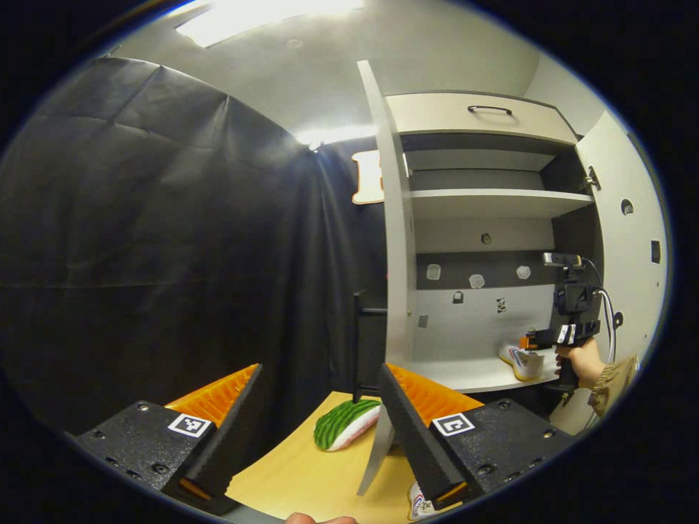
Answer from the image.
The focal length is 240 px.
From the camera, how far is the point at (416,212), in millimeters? approximately 560 mm
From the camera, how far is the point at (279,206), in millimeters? approximately 827 mm
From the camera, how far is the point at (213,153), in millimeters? approximately 539 mm
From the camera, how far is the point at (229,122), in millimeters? approximately 576 mm
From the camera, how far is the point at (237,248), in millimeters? approximately 650 mm
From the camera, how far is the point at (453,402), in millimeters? approximately 87 mm
